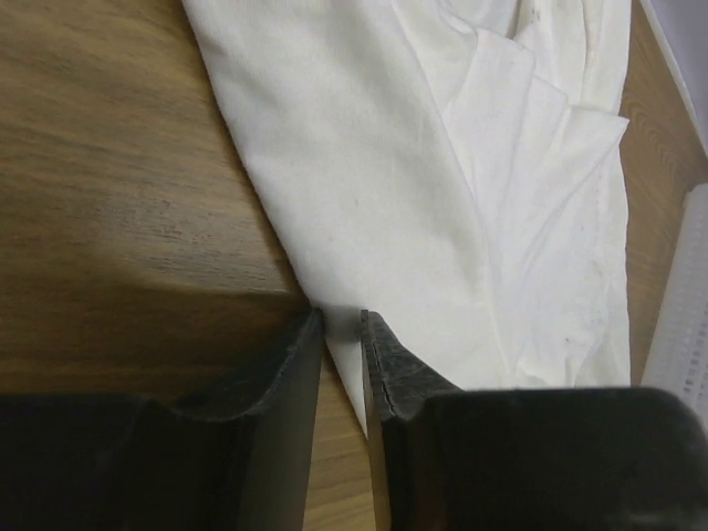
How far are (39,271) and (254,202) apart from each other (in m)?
0.056

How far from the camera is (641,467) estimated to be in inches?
1.29

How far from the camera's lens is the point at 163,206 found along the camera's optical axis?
0.360 feet

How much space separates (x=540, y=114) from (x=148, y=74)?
18.4 centimetres

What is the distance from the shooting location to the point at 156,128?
4.14 inches

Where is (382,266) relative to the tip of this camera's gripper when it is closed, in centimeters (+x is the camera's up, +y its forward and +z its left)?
(1.8, 0.8, -1.5)

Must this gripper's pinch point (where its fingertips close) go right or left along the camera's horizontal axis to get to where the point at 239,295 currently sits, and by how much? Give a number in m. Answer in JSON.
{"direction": "left", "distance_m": 0.029}

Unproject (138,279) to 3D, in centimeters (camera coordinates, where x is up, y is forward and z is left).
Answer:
(-0.2, 10.9, 5.5)

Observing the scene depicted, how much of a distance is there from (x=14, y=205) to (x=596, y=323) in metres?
0.316

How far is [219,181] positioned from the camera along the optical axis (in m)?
0.118

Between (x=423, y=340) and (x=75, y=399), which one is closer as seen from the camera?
(x=75, y=399)

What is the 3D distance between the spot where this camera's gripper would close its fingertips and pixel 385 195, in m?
0.046

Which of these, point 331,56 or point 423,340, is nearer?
point 331,56

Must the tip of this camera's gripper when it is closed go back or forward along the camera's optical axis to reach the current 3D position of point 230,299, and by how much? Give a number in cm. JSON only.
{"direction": "back", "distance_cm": 2.2}

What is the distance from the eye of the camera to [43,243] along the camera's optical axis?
9.4cm

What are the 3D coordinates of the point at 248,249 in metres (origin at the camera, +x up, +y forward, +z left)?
(0.007, 0.128, 0.032)

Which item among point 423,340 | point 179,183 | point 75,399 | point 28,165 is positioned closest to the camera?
point 75,399

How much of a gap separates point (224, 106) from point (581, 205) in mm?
231

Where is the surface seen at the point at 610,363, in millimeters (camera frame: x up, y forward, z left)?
(-73, 344, -203)

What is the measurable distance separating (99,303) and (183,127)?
48mm

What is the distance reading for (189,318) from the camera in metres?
0.120

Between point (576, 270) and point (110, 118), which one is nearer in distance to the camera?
point (110, 118)

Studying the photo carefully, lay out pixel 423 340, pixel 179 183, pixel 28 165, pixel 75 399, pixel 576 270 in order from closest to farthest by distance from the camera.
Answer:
1. pixel 75 399
2. pixel 28 165
3. pixel 179 183
4. pixel 423 340
5. pixel 576 270

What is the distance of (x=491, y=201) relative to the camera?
0.646 feet

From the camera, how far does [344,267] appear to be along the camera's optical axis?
0.147 m

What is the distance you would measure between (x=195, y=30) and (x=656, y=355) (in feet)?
1.829

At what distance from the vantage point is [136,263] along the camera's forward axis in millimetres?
108
